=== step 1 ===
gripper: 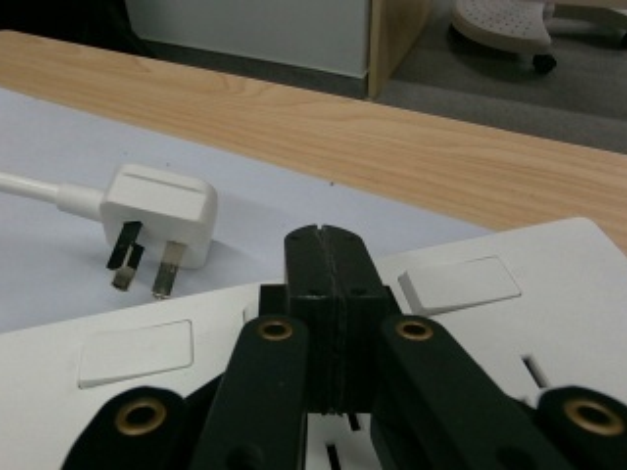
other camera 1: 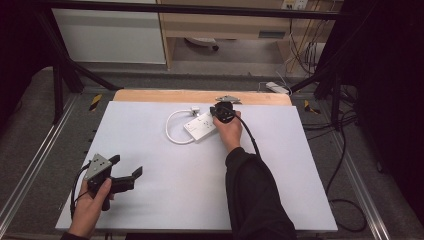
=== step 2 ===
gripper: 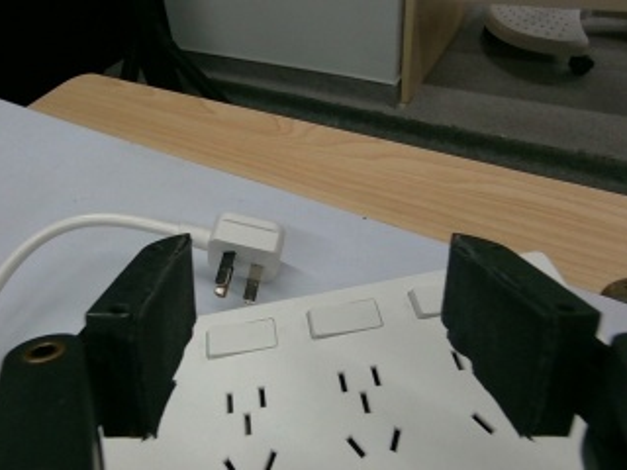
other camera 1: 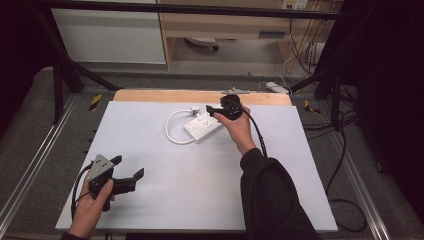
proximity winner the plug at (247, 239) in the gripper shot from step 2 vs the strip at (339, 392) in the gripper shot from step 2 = strip
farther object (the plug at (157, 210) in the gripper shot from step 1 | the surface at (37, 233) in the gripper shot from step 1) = surface at (37, 233) in the gripper shot from step 1
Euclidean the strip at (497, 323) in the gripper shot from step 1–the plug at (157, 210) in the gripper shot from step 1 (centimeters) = 10
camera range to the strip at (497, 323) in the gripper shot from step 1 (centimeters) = 11
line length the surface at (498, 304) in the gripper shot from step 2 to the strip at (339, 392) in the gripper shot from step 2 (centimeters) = 9
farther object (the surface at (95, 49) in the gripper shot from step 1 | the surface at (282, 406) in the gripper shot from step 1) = surface at (95, 49) in the gripper shot from step 1
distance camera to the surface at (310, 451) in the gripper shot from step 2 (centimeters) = 15
